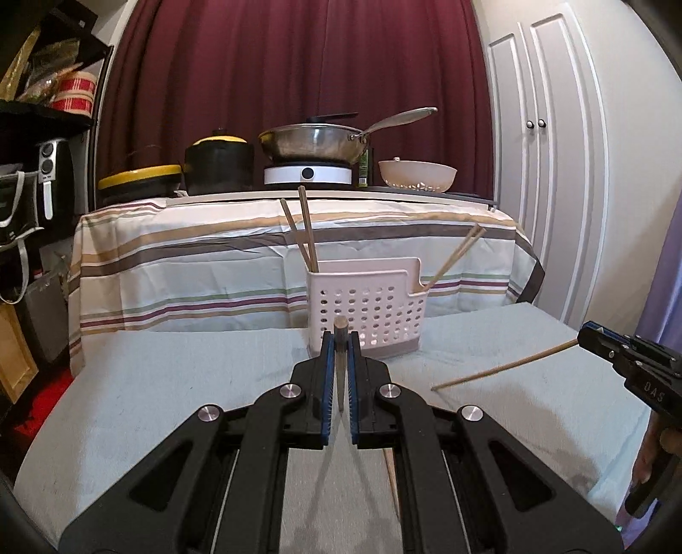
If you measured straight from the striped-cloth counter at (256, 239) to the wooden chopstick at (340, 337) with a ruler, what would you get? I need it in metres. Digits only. 0.445
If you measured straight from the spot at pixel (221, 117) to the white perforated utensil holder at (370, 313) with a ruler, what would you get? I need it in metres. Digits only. 0.998
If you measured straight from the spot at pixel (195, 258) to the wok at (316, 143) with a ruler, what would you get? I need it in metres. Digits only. 0.391
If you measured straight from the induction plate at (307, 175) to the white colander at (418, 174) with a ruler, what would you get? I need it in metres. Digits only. 0.283
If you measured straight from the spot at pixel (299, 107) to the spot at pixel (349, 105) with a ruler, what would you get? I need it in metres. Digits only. 0.204
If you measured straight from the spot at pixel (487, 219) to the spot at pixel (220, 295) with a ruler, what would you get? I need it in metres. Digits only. 0.680
